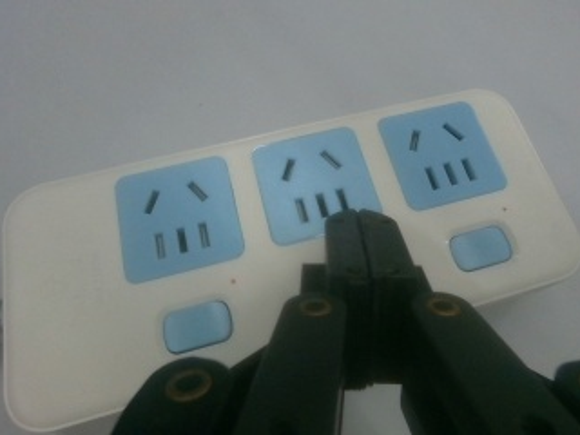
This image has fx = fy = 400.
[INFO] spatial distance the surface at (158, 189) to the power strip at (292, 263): 4.7 cm
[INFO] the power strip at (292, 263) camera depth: 11.3 cm
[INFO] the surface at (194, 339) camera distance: 10.7 cm
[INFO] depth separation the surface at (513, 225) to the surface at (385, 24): 6.6 cm
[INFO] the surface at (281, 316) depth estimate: 7.0 cm
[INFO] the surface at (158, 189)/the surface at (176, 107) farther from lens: the surface at (176, 107)
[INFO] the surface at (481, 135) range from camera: 12.5 cm
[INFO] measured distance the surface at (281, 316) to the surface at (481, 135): 9.6 cm
